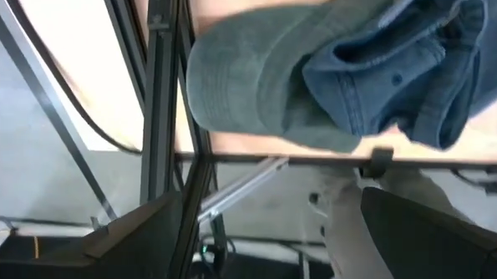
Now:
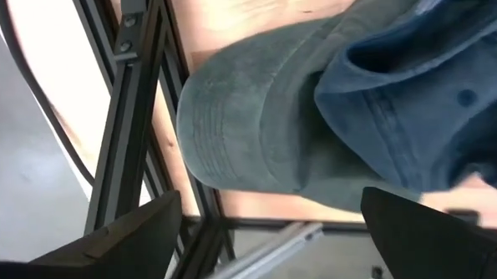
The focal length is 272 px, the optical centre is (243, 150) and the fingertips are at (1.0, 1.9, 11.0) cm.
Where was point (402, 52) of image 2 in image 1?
[365, 47]
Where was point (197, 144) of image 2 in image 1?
[204, 97]
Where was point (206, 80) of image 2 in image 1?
[213, 44]
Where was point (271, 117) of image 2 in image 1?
[269, 80]
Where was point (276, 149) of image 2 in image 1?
[271, 105]
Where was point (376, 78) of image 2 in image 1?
[347, 66]
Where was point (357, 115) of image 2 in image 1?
[330, 85]
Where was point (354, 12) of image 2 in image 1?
[337, 11]
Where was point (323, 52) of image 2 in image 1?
[314, 39]
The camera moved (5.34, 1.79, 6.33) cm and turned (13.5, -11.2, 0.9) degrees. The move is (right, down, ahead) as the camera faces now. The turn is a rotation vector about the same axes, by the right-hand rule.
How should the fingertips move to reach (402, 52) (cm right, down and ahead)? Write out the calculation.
Match in image 1: (365, 47)
Lens distortion: small
With the camera's turn undone = (365, 47) rotated by (-13.5, 11.2, -0.9) degrees = (424, 106)
Shift in y = 106 - 52 = 54 px
Pixels from centre = 106 - 150 = -44 px
Depth = (focal length * move down - pixels from centre * move ahead) / shift = (272 * 1.79 - (-44) * 6.33) / 54 = (486.88 - (-278.52)) / 54 = 765.4 / 54 = 14.2 cm
Right of the camera = (x - centre x) * depth / focal length = (402 - 243) * 14.2 / 272 = 8.3 cm
Down from the camera = (y - centre y) * depth / focal length = (52 - 150) * 14.2 / 272 = -5.1 cm
Offset = (right, down, depth) - fingertips = (8.3, -5.1, 14.2) - (1.0, 1.9, 11.0) = (7.3, -7.0, 3.2) cm
Between the fingers? no
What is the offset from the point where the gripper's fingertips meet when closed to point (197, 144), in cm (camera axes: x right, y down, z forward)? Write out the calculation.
Match in image 1: (204, 97)
Lens distortion: small
With the camera's turn undone = (204, 97) rotated by (-13.5, 11.2, -0.9) degrees = (258, 162)
Shift in x = 258 - 197 = 61 px
Pixels from centre = 258 - 243 = 15 px
Depth = (focal length * move right - pixels from centre * move ahead) / shift = (272 * 5.34 - 15 * 6.33) / 61 = (1452.48 - 94.95) / 61 = 1357.53 / 61 = 22.3 cm
Right of the camera = (x - centre x) * depth / focal length = (197 - 243) * 22.3 / 272 = -3.8 cm
Down from the camera = (y - centre y) * depth / focal length = (144 - 150) * 22.3 / 272 = -0.5 cm
Offset = (right, down, depth) - fingertips = (-3.8, -0.5, 22.3) - (1.0, 1.9, 11.0) = (-4.8, -2.4, 11.3) cm
Between the fingers? no
